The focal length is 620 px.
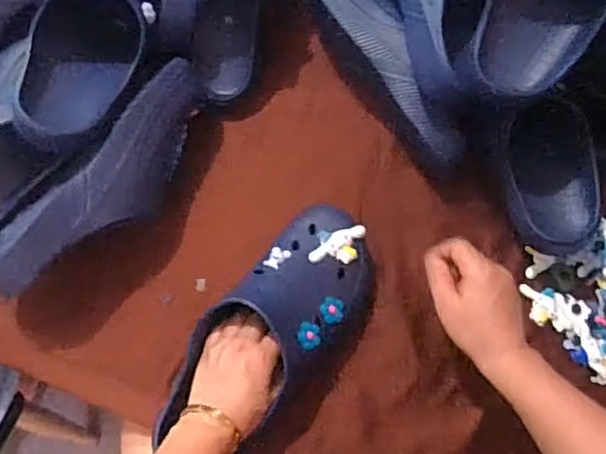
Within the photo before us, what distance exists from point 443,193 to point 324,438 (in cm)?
29.2

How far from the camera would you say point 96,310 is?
656 millimetres

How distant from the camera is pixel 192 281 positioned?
67.2 centimetres

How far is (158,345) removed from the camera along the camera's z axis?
25.95 inches

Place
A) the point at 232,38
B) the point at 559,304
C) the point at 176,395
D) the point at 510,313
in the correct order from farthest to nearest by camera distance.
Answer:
the point at 232,38 > the point at 559,304 > the point at 176,395 > the point at 510,313

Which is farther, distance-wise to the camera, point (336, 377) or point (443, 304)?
point (336, 377)

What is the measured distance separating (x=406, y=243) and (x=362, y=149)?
0.443 feet

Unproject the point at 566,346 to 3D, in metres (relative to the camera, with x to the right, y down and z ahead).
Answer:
(0.269, 0.122, 0.625)

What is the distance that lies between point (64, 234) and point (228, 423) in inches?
9.17

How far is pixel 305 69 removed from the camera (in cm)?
78.1

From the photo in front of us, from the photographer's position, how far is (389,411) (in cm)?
61.0

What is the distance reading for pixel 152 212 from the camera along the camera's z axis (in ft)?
2.166

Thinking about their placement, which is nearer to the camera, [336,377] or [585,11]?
[585,11]

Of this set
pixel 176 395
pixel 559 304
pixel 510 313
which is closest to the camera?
pixel 510 313

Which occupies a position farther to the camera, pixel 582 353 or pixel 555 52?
pixel 582 353

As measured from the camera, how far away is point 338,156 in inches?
29.18

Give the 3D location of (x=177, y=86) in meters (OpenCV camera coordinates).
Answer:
(-0.133, -0.150, 0.659)

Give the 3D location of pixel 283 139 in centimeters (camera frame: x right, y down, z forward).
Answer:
(-2.3, -10.7, 75.2)

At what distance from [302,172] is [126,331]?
0.265 m

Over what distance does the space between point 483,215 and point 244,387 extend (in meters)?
0.317

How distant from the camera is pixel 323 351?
2.061ft

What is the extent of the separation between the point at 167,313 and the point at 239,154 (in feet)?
0.674

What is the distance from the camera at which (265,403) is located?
557mm
